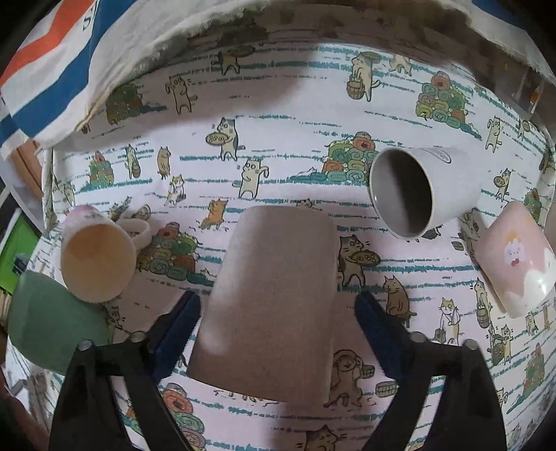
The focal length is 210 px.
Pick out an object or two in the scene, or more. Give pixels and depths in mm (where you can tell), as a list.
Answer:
- grey cup (417, 191): 188 mm
- green cup (49, 323)
- pink cup (514, 264)
- beige cup (275, 305): 87 mm

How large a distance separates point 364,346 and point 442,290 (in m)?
0.091

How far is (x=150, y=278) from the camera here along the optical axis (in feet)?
0.565

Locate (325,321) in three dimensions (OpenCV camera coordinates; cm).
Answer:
(2.0, 3.8, 8.7)

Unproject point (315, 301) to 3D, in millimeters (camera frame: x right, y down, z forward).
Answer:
(16, 30, 90)

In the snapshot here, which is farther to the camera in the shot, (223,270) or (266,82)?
(266,82)

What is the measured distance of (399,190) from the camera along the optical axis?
0.195 metres

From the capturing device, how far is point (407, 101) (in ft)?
0.525

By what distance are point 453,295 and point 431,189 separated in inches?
3.93

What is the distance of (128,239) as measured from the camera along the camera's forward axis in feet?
0.524

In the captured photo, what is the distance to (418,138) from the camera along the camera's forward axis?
18.5 cm

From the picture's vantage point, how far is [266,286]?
0.304 ft

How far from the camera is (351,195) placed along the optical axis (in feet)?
0.715

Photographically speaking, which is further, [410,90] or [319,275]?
[410,90]

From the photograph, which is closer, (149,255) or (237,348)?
(237,348)

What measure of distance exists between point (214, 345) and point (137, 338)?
0.107 feet

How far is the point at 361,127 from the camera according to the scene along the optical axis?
0.195 m

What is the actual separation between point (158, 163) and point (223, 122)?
10.9 centimetres
